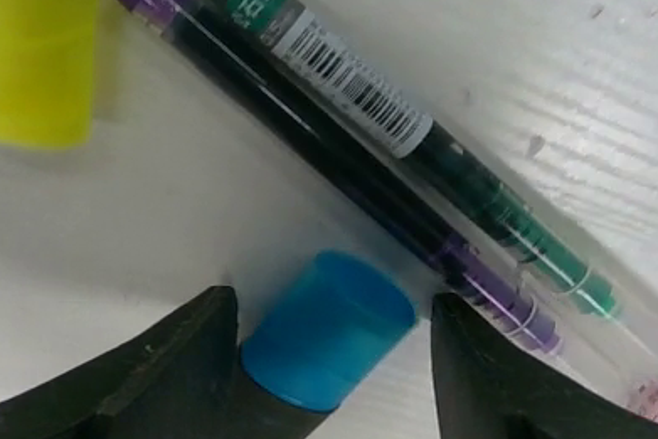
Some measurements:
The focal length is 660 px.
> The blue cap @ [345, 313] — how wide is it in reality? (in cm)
2.5 centimetres.
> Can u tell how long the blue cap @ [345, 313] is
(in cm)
3.6 centimetres.
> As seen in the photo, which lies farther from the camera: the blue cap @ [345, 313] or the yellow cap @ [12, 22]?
The blue cap.
